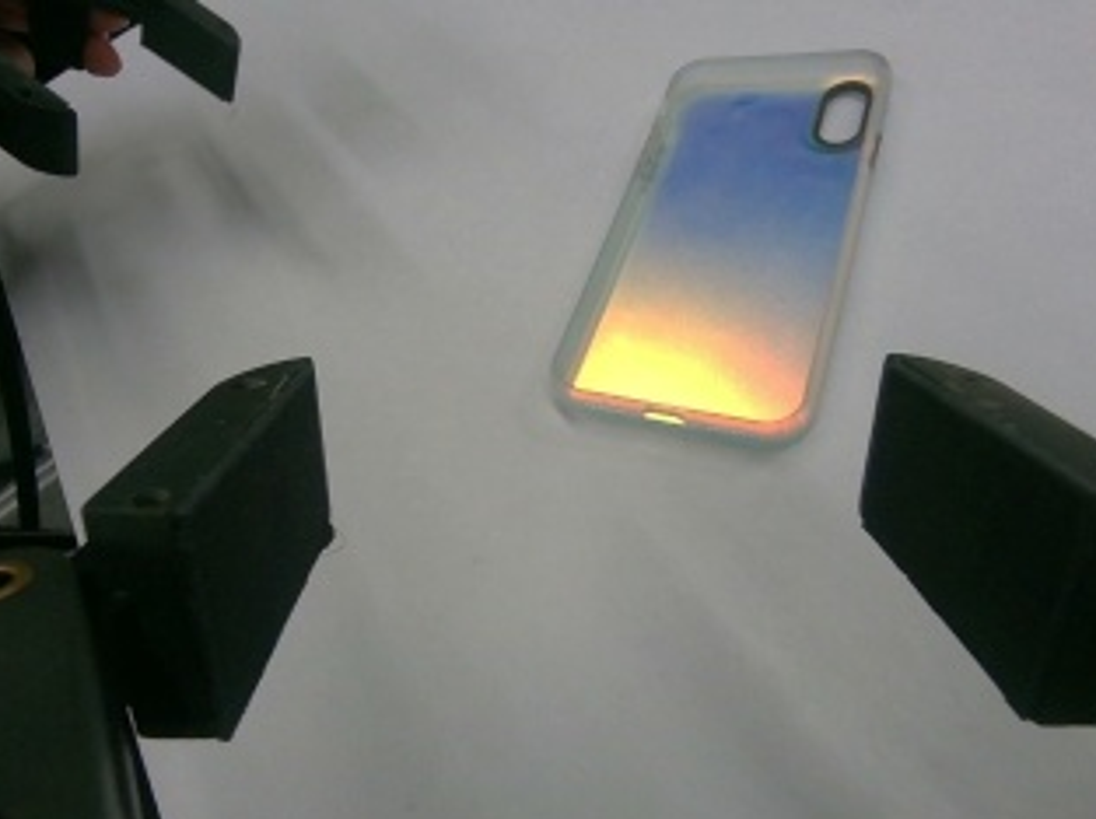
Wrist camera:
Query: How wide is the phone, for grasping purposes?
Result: 7.8 cm
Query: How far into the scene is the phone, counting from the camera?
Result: 23.7 cm
